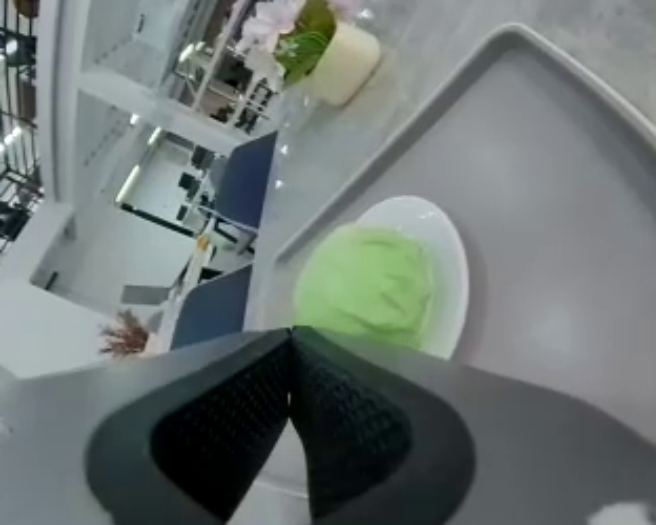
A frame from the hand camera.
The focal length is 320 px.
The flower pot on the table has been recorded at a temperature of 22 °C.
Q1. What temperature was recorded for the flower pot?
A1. The flower pot's recorded temperature is 22 °C.

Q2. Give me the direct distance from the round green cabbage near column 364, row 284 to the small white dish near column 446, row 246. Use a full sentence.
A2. The distance separating the round green cabbage near column 364, row 284 and the small white dish near column 446, row 246 is roughly 0.07 m.

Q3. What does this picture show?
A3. A dark two-fingered gripper is in front of a light green, rounded object on a white plate, which sits on a grey tray with a flower pot nearby and chairs in the background.

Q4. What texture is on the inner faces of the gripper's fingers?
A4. Small raised bumps in a grid

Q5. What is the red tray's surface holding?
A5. The tray is grey, not red, and it holds a white plate with a light green object on it.

